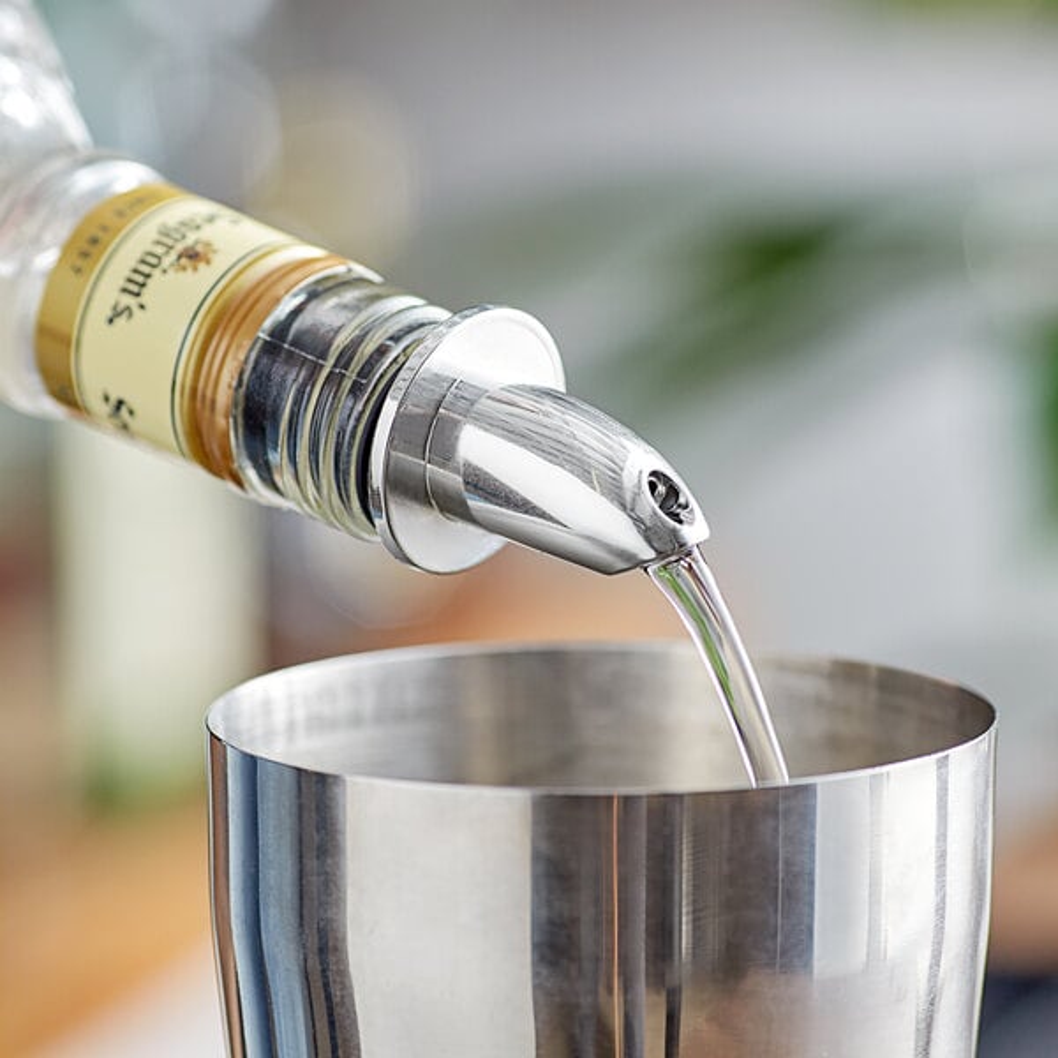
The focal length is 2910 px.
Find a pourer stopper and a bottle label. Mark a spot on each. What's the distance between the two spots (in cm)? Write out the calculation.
Pourer stopper: pixel (515, 461), depth ≈ 32.7 cm
Bottle label: pixel (143, 304), depth ≈ 36.2 cm
Gap in the image plane ≈ 5.1 cm
Depth gap = 36.2 − 32.7 = 3.5 cm
Straight-line distance = √(gap in the image plane² + depth gap²) = √(5.1² + 3.5²) = 6.2 cm
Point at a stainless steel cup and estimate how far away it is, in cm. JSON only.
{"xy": [595, 857], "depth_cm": 30.4}
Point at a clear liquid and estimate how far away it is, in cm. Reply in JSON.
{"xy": [723, 662], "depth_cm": 34.3}
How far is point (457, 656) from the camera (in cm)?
37.1
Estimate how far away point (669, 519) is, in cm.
32.3
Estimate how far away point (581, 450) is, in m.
0.323
